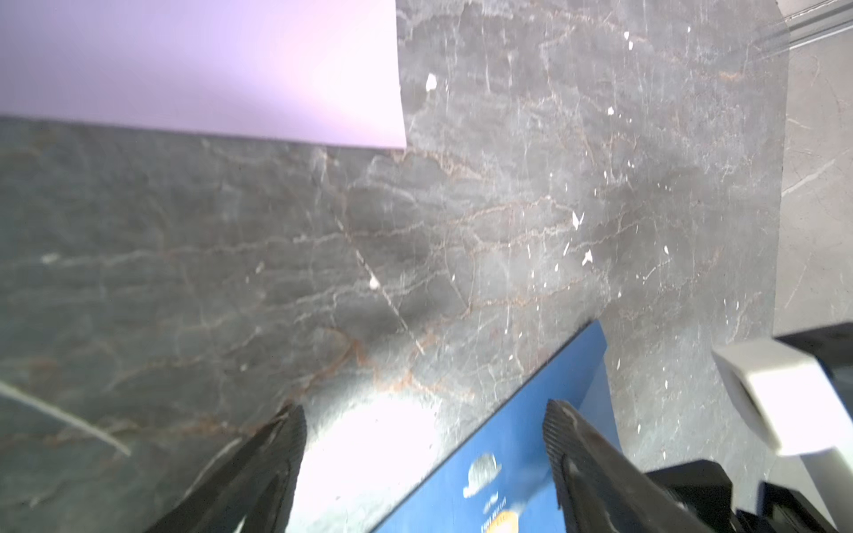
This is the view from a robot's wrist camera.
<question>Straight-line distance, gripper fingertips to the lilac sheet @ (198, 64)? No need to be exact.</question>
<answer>12 cm</answer>
